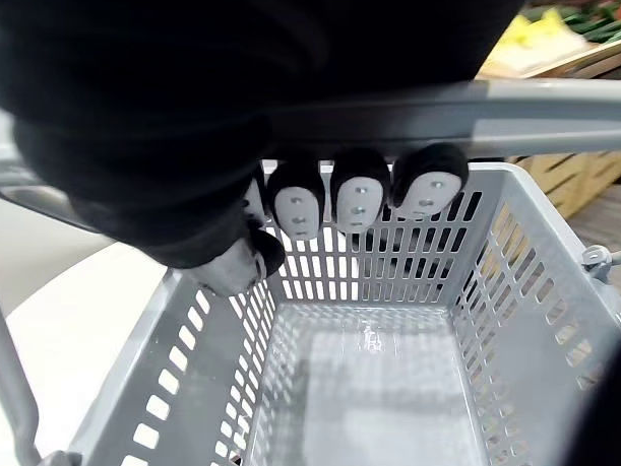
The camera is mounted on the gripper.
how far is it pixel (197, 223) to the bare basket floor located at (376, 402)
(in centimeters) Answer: 31.4 centimetres.
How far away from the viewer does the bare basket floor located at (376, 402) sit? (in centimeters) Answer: 30.7 centimetres.
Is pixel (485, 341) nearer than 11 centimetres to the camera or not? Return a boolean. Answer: False
